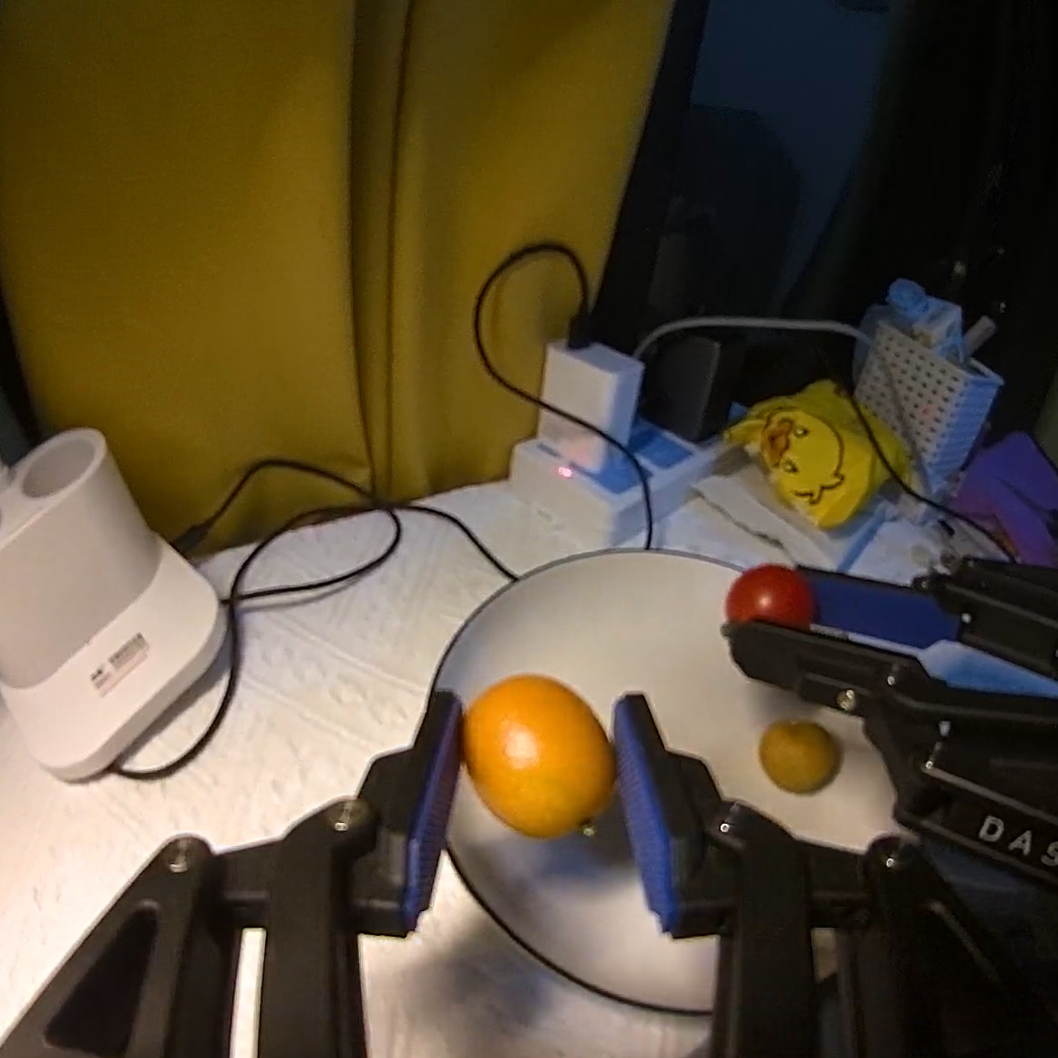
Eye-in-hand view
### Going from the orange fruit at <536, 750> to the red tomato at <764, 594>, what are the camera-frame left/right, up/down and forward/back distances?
6.5 centimetres to the right, then 2.9 centimetres up, then 4.4 centimetres forward.

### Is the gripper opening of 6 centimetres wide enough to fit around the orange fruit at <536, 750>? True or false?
True.

